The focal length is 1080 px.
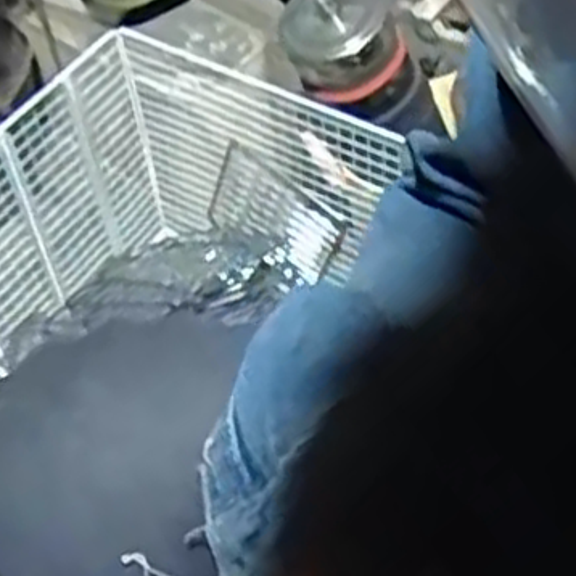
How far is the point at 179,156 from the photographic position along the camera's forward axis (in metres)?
0.939

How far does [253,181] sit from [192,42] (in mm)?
153

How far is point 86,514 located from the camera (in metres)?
0.365

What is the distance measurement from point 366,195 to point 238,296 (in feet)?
0.454

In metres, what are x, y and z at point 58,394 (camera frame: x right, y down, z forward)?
(-0.080, 0.038, 0.380)

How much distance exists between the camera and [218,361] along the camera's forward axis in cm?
40.2

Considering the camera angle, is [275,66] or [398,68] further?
[275,66]

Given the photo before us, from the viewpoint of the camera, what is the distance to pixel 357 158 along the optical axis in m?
0.800

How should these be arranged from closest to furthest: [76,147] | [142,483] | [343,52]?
[142,483]
[343,52]
[76,147]

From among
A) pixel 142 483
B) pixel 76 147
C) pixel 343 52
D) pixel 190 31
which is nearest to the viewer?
pixel 142 483

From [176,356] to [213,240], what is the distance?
57.4cm

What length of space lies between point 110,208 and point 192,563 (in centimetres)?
61.2

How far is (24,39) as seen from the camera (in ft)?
3.284

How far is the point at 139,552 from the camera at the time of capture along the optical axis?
1.201 ft

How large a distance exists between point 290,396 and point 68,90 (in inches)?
21.78

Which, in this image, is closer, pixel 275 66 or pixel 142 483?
pixel 142 483

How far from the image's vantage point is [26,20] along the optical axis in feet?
3.310

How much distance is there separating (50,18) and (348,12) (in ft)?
1.169

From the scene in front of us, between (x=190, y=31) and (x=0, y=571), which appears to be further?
(x=190, y=31)

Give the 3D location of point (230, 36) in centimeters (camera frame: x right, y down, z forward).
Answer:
(-5.1, -22.6, 96.7)

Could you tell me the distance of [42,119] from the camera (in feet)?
2.706

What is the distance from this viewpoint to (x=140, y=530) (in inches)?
14.48

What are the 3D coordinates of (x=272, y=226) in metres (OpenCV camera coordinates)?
(-0.013, -0.053, 0.931)
